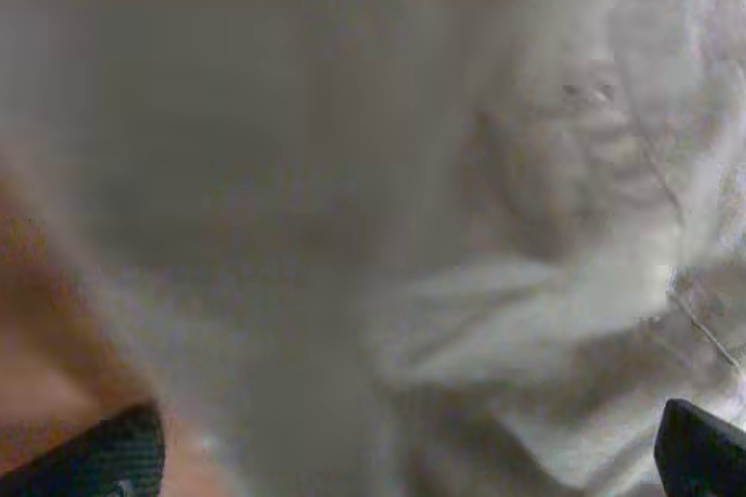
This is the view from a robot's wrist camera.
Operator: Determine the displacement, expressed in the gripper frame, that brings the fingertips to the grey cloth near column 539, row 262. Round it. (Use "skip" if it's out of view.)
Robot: 0.04 meters to the right, 0.00 meters up, 0.06 meters forward.
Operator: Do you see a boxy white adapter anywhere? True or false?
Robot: False.
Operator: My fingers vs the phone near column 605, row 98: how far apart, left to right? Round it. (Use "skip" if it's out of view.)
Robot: skip
